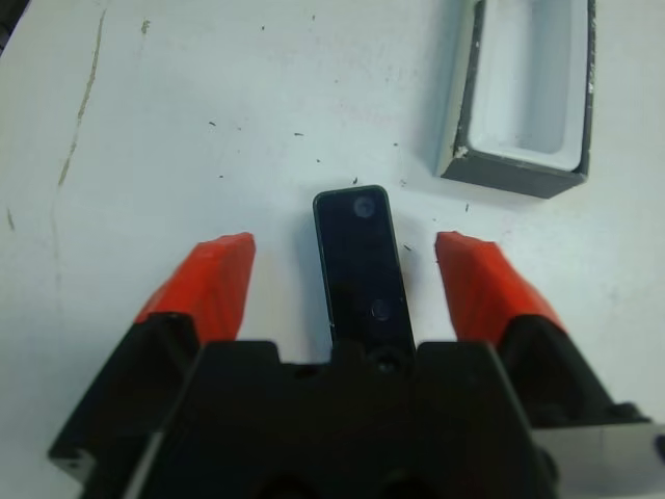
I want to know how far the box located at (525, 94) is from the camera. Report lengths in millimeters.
About 132mm.
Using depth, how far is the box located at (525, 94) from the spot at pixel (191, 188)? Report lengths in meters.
About 0.145m.
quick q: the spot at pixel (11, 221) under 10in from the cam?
Yes.
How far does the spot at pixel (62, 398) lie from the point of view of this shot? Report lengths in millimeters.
About 113mm.
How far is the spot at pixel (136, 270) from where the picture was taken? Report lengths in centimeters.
About 12.0cm.
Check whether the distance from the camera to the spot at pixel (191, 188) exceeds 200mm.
No.
